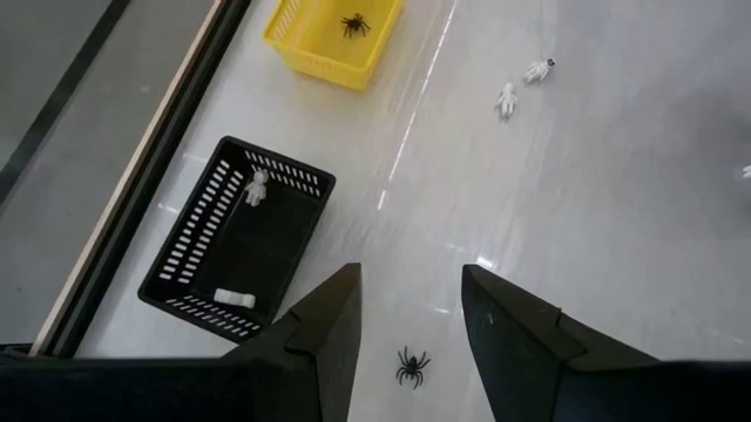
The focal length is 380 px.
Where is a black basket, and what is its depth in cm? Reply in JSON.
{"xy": [236, 244], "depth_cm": 36.5}
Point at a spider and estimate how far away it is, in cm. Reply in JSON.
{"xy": [411, 369], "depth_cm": 33.6}
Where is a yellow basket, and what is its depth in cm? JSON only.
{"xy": [306, 54], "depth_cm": 36.1}
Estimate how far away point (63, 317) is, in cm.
34.7
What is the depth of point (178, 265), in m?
0.33
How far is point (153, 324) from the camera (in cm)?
35.4
